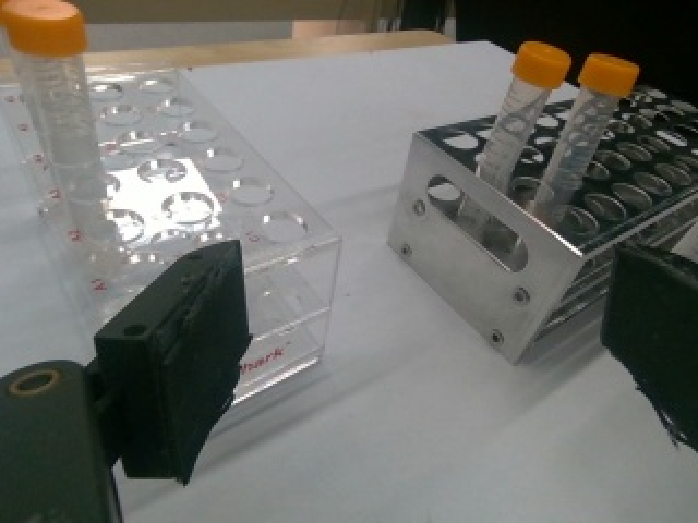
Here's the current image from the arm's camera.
Say the depth of point column 313, row 110. Report lengths in inches. Roughly is fine. Tell me briefly. That's 16 inches.
From where this photo was taken, how far away is point column 624, row 66 in inches? Roughly is fine. Tell me briefly. It's roughly 7 inches from the lens.
Farther one, point column 406, row 362 or point column 382, row 79? Tell me briefly. Point column 382, row 79 is further.
